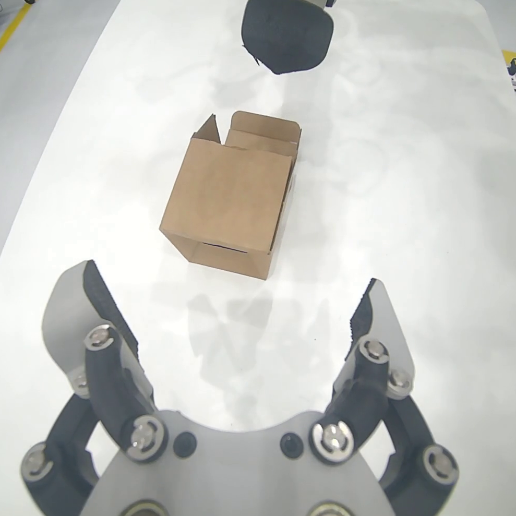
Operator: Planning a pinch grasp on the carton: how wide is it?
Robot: 8.4 centimetres
